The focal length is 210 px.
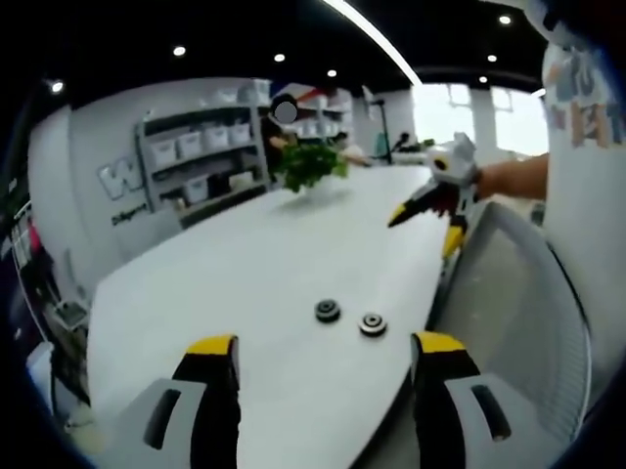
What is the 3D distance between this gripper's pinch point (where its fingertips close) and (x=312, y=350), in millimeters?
201

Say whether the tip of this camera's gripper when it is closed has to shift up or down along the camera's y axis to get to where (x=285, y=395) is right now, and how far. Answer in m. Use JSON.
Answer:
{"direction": "down", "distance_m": 0.149}

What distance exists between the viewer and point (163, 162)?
1540 millimetres

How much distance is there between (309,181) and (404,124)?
4.61m

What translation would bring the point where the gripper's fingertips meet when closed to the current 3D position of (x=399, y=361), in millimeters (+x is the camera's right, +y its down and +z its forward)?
(107, 111, 123)

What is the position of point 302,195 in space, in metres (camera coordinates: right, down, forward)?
(-0.099, -0.249, 1.165)

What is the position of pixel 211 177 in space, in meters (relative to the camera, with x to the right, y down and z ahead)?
(-1.299, -0.748, 2.173)

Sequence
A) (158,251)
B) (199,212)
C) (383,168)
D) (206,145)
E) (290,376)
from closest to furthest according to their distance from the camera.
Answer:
(290,376), (158,251), (383,168), (206,145), (199,212)

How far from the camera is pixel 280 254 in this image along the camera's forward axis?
575 millimetres

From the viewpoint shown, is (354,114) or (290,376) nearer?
(290,376)

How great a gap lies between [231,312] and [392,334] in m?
0.31

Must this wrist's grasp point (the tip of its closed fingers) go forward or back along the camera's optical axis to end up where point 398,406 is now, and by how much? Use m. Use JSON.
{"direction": "forward", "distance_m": 0.073}

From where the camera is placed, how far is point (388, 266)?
0.45 metres

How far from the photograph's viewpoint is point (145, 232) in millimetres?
912

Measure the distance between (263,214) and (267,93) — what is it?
101.25 inches

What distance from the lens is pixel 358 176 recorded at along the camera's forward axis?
1462 mm

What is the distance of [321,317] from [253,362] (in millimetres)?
133

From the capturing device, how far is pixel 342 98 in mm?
3830

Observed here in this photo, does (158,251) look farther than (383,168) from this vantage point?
No

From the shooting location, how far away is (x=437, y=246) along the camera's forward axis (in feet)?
1.55

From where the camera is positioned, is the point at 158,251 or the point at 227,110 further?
the point at 227,110

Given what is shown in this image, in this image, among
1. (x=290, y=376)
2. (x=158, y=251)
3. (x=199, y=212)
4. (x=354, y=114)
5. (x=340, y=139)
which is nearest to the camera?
(x=290, y=376)

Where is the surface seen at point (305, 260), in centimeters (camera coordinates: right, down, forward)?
(-3.7, 5.3, 52.8)

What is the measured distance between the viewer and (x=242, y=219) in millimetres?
962

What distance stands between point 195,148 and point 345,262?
7.003 ft

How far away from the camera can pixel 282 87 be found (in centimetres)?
303.2

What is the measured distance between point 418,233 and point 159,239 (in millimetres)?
1333
